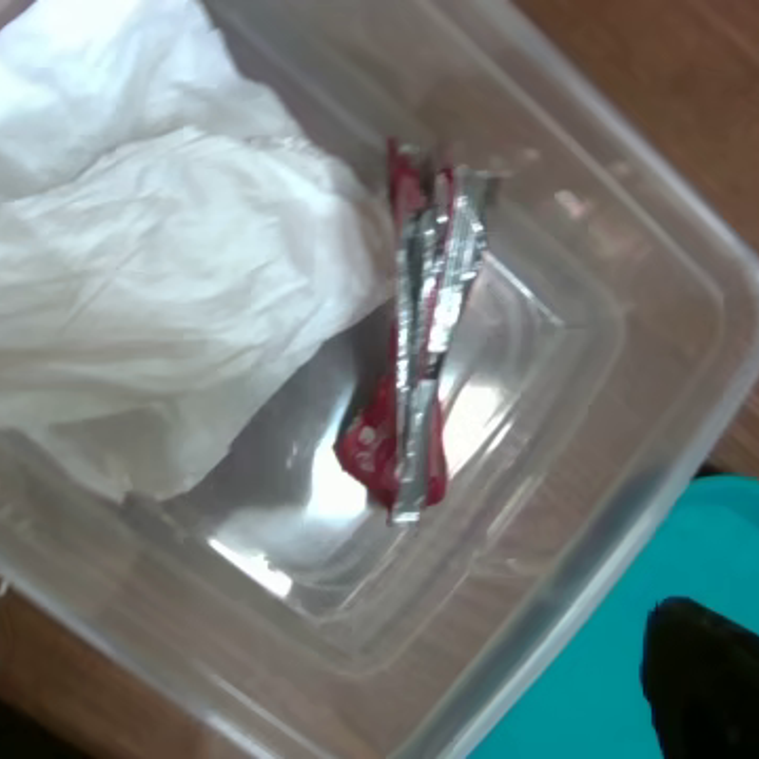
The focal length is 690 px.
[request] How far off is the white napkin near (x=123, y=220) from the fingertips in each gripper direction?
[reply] 6.6 centimeters left, 2.0 centimeters up and 15.8 centimeters forward in the gripper frame.
